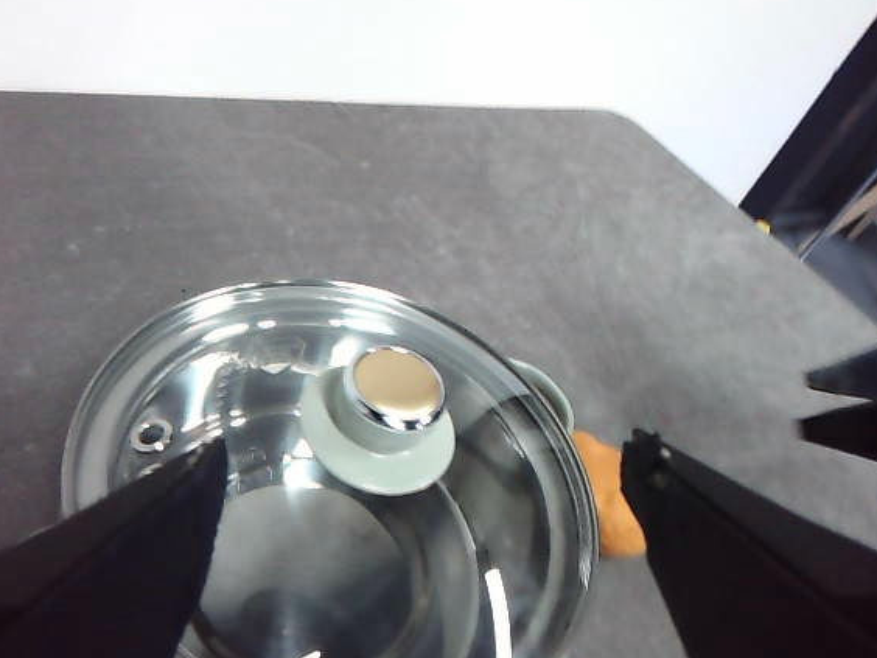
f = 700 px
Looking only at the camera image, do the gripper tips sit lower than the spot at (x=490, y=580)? no
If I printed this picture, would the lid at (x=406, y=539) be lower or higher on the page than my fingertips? lower
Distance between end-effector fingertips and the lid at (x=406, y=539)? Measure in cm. 33.1
